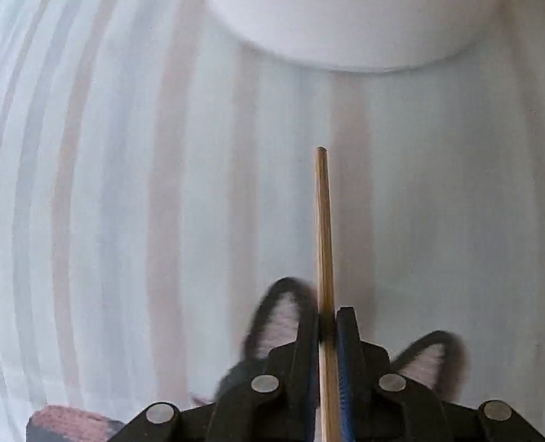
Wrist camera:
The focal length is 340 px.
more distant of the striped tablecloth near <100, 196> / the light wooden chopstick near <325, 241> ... The striped tablecloth.
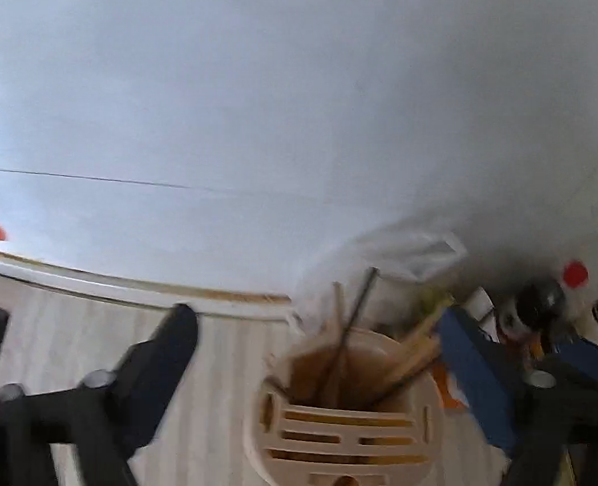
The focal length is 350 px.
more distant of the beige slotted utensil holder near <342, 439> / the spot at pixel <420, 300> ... The spot at pixel <420, 300>.
